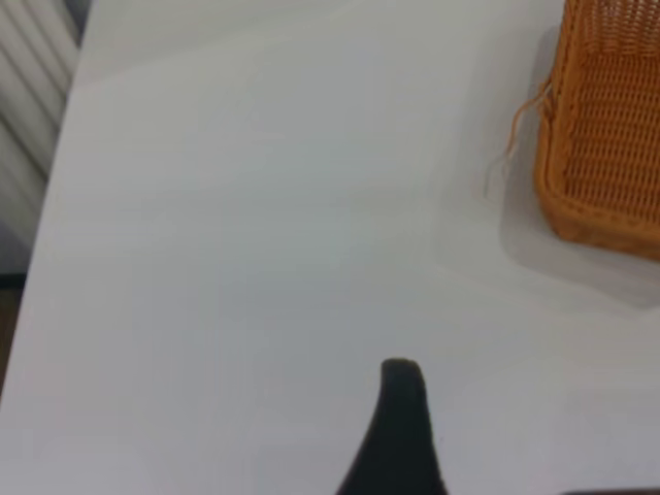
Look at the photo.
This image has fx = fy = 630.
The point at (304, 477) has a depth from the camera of 48cm.
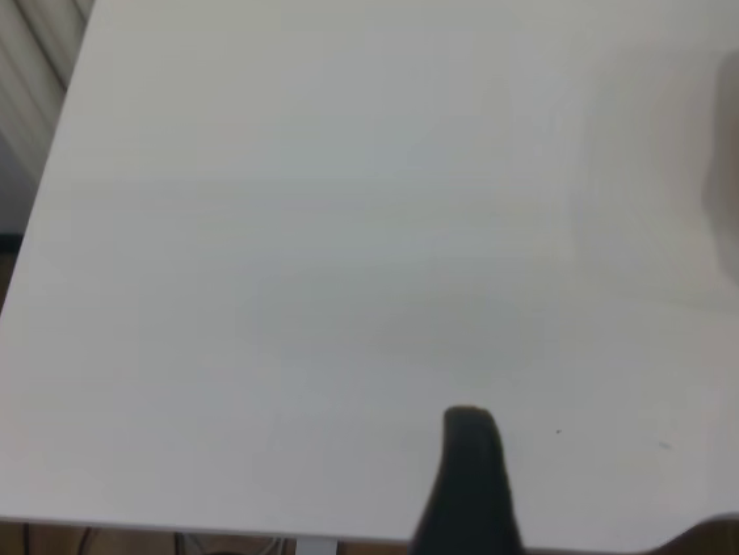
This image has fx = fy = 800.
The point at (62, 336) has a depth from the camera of 53cm.
